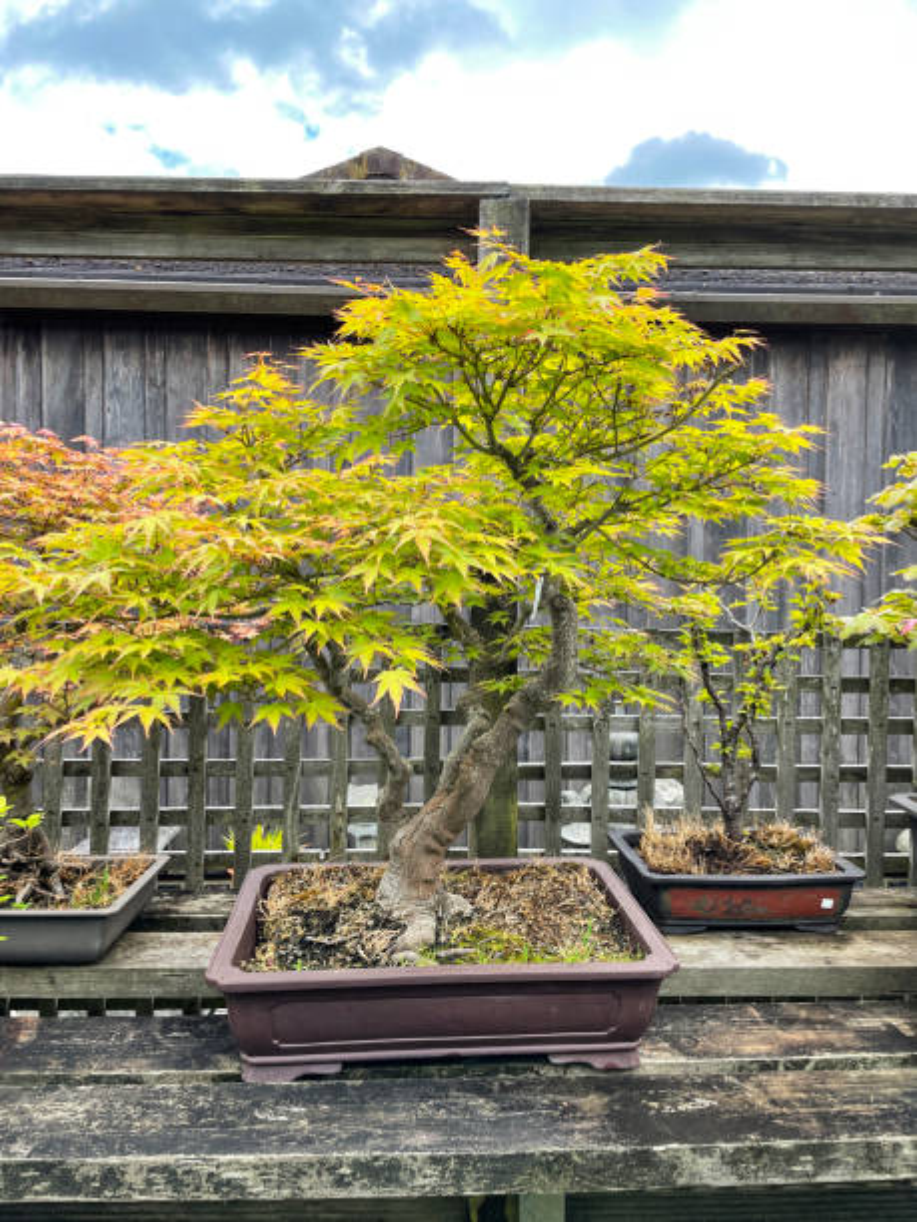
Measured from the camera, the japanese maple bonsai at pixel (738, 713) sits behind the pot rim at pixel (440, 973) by 0.49m.
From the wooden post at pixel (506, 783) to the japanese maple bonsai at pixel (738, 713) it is 0.39m.
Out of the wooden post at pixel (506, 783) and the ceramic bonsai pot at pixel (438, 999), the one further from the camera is the wooden post.
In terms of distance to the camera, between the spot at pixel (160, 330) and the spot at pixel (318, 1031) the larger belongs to the spot at pixel (160, 330).
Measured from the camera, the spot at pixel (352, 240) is 1.95m away.
